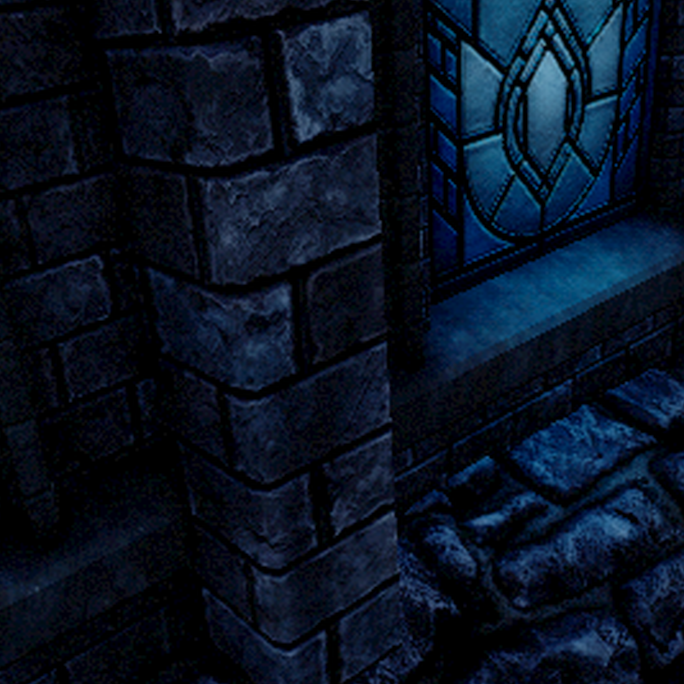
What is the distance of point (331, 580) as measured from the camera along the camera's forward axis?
2120mm

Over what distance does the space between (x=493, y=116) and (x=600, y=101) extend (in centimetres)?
59

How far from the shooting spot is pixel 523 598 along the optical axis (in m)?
2.92

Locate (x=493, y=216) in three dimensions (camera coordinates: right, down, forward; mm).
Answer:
(488, -427, 2995)

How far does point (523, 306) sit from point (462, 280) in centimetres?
23

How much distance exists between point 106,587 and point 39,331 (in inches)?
26.1

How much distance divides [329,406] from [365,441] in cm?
18

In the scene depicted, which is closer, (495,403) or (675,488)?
(495,403)

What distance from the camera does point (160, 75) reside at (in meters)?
1.60

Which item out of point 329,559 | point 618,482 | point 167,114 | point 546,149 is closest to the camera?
point 167,114

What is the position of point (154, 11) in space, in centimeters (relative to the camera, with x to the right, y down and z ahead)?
(-36, -63, 154)

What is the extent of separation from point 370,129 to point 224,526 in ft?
3.37

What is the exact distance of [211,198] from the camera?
1.61 metres

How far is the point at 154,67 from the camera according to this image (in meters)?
1.60

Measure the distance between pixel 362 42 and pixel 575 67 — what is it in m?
1.58

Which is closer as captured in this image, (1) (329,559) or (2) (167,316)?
(2) (167,316)

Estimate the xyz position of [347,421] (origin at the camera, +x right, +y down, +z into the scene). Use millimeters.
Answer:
(-2, 193, 2000)

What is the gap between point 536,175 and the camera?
10.2ft

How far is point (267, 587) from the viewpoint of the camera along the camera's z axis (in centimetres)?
201

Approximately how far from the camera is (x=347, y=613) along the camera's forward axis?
7.22 ft

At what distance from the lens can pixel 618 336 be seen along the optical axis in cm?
364

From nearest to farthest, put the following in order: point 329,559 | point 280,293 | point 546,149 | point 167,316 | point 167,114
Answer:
1. point 167,114
2. point 280,293
3. point 167,316
4. point 329,559
5. point 546,149

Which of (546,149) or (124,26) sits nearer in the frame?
(124,26)
